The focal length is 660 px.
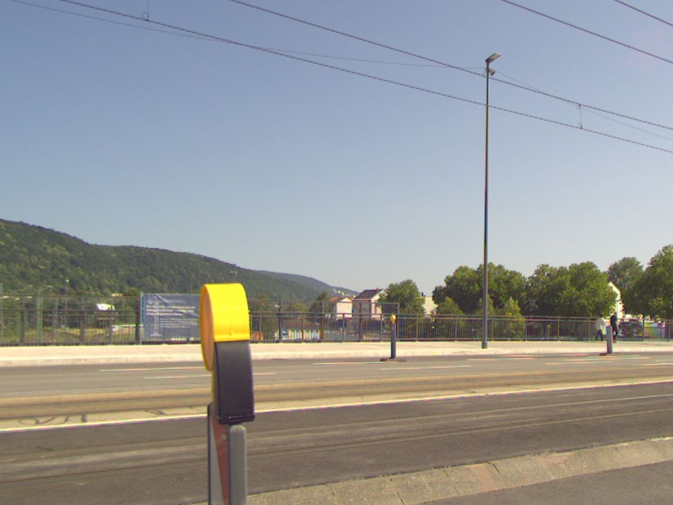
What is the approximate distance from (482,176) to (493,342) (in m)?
7.01

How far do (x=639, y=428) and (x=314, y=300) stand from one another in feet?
77.6

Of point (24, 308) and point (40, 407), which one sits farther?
point (24, 308)

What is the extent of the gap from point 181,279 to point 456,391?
8.38 metres

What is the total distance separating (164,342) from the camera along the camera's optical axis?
24.8 m

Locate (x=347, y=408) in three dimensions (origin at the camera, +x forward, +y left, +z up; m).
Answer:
(7.71, -0.14, -1.78)

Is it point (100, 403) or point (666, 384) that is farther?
point (666, 384)

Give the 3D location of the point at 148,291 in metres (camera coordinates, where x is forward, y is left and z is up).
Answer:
(26.39, 7.38, -1.52)

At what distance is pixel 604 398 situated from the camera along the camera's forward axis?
28.9 ft

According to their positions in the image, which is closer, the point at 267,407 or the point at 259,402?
the point at 267,407

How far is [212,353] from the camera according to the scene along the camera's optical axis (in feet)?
72.9

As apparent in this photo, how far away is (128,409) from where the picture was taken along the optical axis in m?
7.66

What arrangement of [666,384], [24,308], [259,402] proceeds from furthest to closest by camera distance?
[24,308]
[666,384]
[259,402]

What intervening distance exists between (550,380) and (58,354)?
49.9 feet

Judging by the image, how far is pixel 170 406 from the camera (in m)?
7.97

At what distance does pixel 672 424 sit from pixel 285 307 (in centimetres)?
2290

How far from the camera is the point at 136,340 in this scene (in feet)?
84.9

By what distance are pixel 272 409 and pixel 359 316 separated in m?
22.8

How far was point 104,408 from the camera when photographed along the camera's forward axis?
784cm

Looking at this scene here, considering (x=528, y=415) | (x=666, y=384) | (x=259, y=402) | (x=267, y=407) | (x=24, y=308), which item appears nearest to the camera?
(x=528, y=415)

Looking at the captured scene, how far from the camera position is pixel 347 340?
90.7 ft

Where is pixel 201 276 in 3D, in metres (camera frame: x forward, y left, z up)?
(1.37, 0.28, -0.05)

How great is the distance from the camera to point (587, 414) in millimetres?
7410
